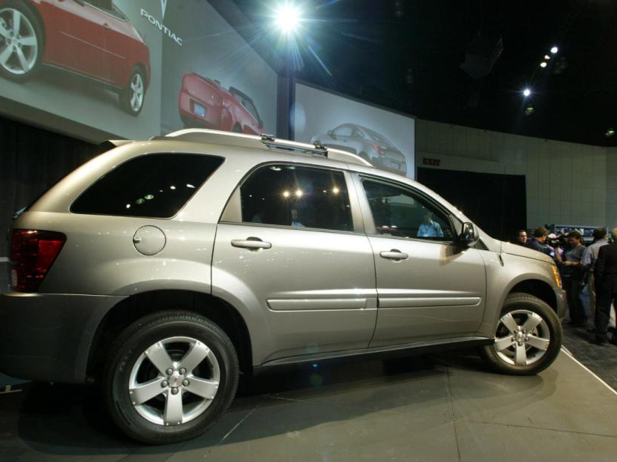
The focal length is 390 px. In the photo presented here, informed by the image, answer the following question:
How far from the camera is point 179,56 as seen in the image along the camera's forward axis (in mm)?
5419

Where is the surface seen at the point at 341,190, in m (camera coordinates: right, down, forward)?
(0.22, -0.27, 2.61)

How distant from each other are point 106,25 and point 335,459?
183 inches

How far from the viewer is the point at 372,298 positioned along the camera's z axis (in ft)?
8.09

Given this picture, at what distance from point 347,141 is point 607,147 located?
50.0 feet

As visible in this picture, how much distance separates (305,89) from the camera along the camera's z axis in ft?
28.7

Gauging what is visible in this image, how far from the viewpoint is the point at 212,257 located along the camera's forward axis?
201 centimetres

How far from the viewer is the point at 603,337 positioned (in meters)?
4.66

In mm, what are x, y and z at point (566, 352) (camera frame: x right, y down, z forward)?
(2750, 1297, 4238)

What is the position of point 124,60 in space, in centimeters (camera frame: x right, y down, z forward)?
(-214, -198, 447)

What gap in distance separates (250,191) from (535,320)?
2.53m

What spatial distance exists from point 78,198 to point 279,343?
1294 mm

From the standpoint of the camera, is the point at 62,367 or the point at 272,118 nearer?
the point at 62,367

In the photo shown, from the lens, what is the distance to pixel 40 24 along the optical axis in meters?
3.55

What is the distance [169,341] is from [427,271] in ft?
5.63

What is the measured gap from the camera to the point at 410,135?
1110 cm

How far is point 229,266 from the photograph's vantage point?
205 cm

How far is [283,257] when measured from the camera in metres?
2.19

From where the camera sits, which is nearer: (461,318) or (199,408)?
(199,408)

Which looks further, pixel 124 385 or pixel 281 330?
pixel 281 330

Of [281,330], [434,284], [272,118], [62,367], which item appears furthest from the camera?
[272,118]

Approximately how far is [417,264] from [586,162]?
19.2m

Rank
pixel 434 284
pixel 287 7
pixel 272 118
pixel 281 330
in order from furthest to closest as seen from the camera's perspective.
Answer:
pixel 272 118 → pixel 287 7 → pixel 434 284 → pixel 281 330
